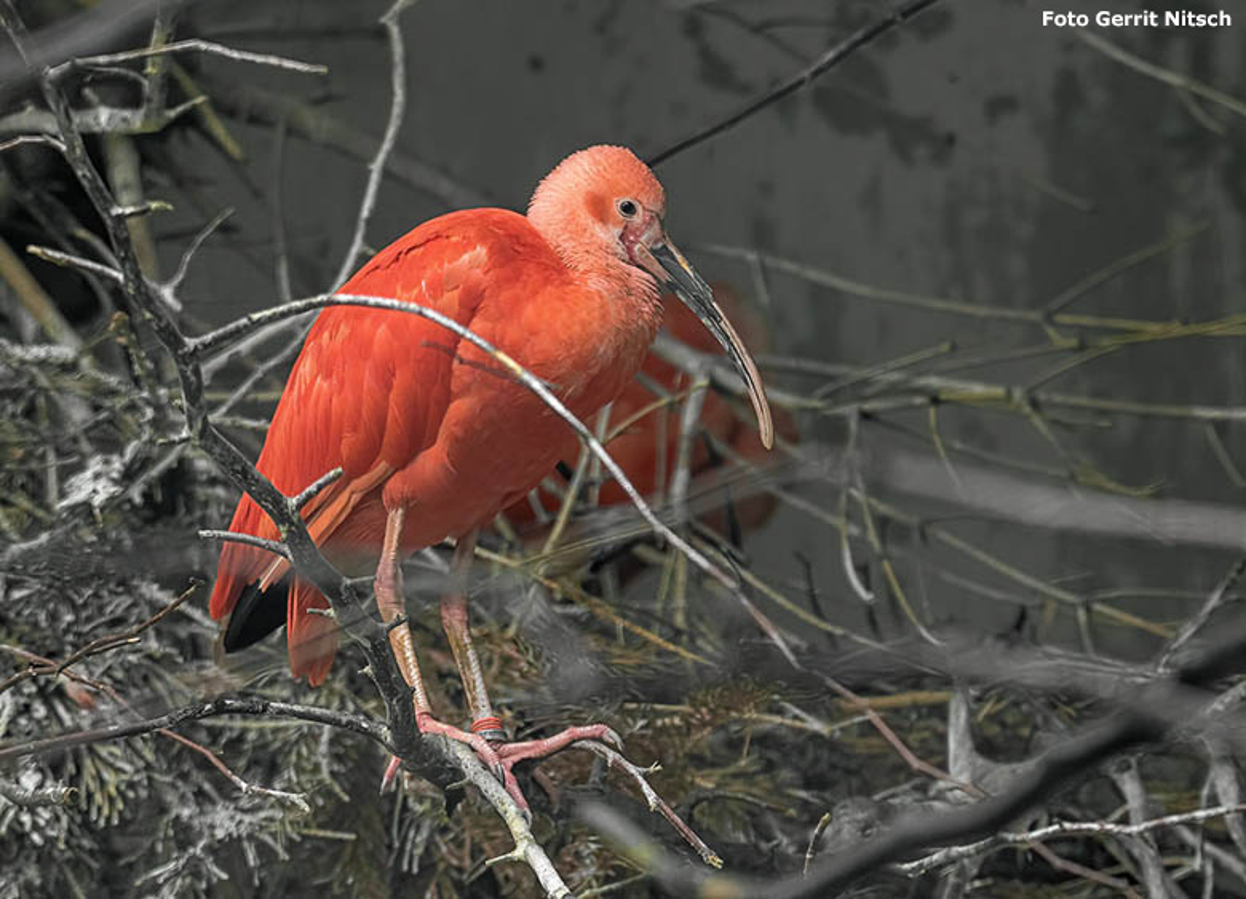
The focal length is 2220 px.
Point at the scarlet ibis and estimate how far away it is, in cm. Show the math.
Position in the image: (460, 409)
Edges: (288, 644), (638, 160)
Size in the image = sqrt((638 - 288)^2 + (644 - 160)^2) = 597 px
Physical size ≈ 34.0 cm
Depth = focal length * physical size / size in the image = 2220 * 34.0 / 597 = 126.4 cm
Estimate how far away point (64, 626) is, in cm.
160.4
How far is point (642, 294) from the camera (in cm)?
121.5
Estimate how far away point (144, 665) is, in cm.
162.0
